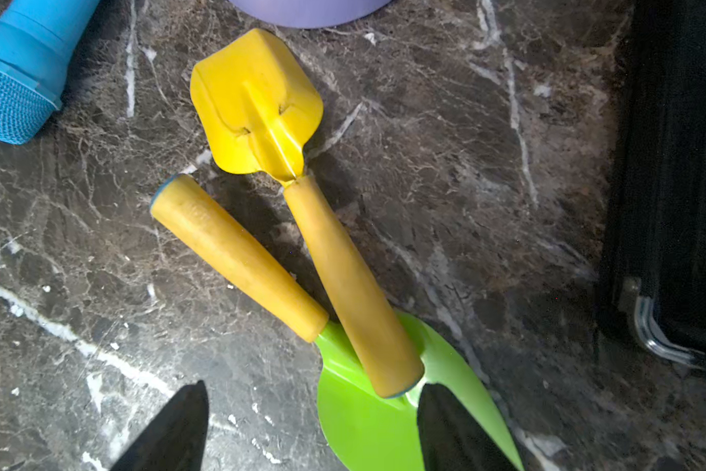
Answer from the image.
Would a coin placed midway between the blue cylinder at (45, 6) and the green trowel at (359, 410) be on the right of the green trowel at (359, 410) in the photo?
No
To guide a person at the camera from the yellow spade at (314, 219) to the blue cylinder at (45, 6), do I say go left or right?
Left
